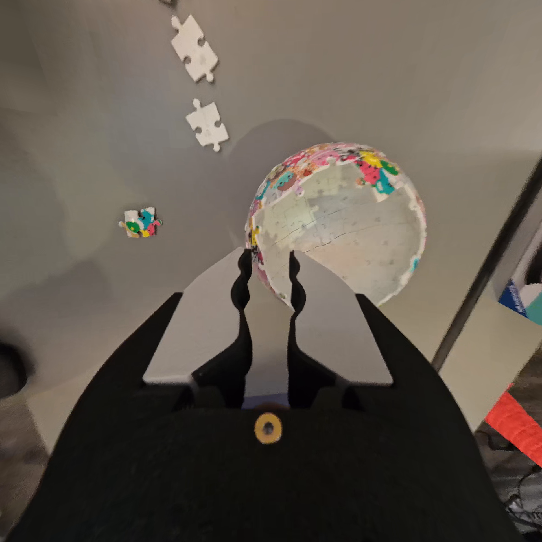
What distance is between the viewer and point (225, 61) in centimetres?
18.4

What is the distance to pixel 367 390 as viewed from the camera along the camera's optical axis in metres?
0.060

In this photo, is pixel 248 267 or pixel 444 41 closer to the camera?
pixel 248 267

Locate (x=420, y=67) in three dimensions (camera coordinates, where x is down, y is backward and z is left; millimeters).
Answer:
(-178, -199, -131)

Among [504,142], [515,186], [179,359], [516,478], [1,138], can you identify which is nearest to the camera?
[179,359]

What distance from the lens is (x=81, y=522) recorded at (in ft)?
0.122

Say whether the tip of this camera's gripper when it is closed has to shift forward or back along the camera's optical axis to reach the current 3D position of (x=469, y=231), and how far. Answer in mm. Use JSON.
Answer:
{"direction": "forward", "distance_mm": 128}

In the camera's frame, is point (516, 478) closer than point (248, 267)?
No

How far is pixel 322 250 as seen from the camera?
0.453 ft

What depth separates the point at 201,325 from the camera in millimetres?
78

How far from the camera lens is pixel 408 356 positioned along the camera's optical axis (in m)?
0.069

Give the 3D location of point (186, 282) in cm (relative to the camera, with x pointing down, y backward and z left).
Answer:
(1.3, -26.0, 9.7)

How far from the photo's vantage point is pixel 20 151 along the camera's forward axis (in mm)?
194

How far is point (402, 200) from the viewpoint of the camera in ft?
0.424

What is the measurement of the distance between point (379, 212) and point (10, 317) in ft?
1.259

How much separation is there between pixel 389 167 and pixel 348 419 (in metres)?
0.132

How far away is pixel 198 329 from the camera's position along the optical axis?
0.076 m

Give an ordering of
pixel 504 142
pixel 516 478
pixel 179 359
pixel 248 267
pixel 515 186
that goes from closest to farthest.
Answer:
pixel 179 359
pixel 248 267
pixel 504 142
pixel 515 186
pixel 516 478

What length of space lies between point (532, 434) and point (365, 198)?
6.214ft

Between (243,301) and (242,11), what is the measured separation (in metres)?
0.222

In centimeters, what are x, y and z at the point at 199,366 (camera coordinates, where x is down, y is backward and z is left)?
(2.7, -6.5, 2.0)

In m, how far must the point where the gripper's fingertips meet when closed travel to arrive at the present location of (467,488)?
0.118

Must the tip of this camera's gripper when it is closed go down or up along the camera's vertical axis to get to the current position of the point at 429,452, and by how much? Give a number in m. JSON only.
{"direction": "down", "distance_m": 0.049}

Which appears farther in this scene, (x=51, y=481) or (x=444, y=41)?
(x=444, y=41)

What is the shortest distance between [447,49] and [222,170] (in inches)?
8.67

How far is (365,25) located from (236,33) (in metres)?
0.104

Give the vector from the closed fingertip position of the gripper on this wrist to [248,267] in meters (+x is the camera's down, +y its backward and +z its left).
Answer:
(0.008, 0.019, 0.012)
